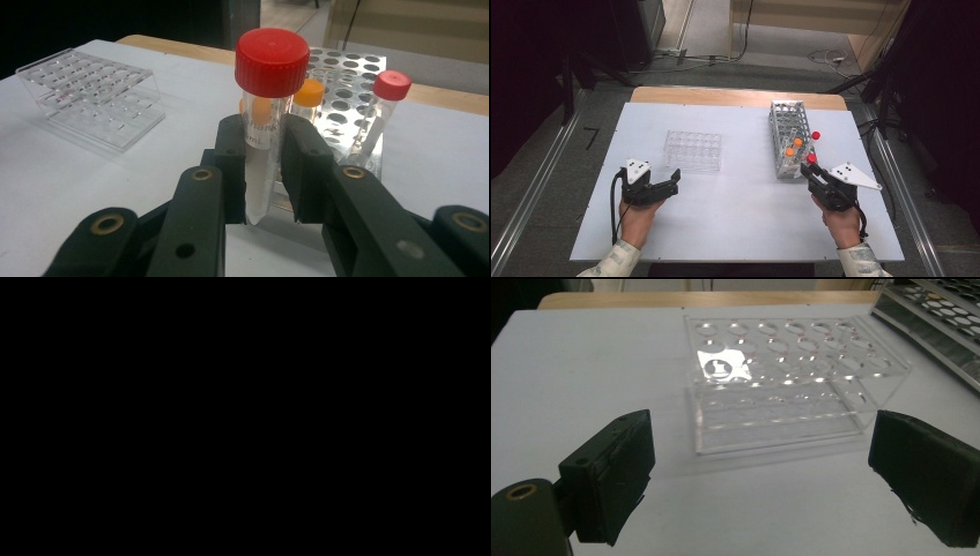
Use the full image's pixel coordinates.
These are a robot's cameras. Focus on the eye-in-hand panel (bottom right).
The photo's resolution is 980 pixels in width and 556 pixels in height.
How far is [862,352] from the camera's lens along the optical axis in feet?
0.549

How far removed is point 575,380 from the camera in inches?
9.24

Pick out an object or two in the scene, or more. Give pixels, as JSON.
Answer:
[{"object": "clear rack", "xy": [791, 388]}]

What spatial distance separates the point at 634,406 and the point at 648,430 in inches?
5.84

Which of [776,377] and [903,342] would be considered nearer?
[776,377]

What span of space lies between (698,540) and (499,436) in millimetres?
170

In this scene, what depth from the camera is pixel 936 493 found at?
0.072m

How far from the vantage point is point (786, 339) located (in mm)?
189

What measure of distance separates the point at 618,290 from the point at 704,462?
2.143 metres

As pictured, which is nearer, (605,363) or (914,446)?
(914,446)

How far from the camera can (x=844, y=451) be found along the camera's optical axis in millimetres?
213

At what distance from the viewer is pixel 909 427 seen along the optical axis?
0.266ft

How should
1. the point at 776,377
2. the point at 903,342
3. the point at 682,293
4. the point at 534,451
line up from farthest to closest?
1. the point at 682,293
2. the point at 903,342
3. the point at 534,451
4. the point at 776,377

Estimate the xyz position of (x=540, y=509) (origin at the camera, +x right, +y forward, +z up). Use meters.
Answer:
(-0.041, 0.052, -0.019)

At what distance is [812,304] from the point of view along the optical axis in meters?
0.402

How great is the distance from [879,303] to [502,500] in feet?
1.538

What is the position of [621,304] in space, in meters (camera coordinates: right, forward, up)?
(-0.174, 0.381, 0.172)

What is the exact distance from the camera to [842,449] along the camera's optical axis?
214 mm
